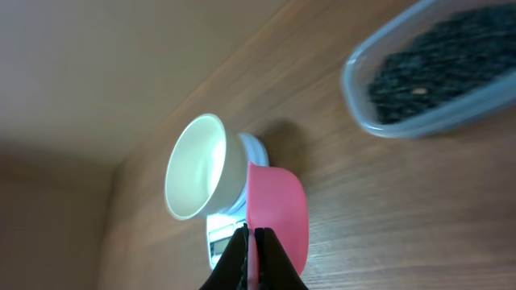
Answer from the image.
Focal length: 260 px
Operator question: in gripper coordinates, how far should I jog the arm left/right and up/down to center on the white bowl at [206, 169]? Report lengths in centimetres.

left: 9.3cm, down: 17.4cm

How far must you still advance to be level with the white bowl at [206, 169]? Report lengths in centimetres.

around 35.1cm

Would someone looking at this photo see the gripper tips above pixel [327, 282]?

yes

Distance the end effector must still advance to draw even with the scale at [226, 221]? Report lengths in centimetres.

around 26.9cm

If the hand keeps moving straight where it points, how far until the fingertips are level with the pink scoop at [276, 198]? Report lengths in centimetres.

around 4.1cm

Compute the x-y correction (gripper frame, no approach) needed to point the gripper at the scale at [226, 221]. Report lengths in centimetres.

left: 4.9cm, down: 22.4cm

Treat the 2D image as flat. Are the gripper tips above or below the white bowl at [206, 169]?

below

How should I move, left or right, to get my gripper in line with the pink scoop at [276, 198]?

right

